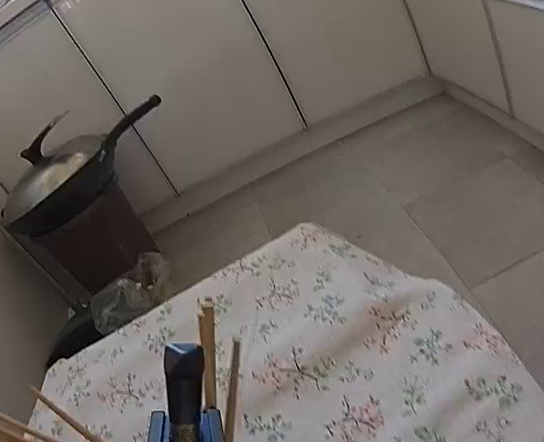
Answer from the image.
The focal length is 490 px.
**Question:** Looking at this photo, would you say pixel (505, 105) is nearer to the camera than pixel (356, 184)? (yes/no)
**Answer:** Yes.

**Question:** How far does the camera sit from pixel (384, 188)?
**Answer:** Around 4 ft.

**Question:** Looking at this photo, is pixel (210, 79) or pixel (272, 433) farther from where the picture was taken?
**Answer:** Pixel (210, 79).

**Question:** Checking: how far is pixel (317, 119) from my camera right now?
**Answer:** Around 4 ft.

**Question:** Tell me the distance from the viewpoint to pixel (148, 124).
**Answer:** Around 4 ft.

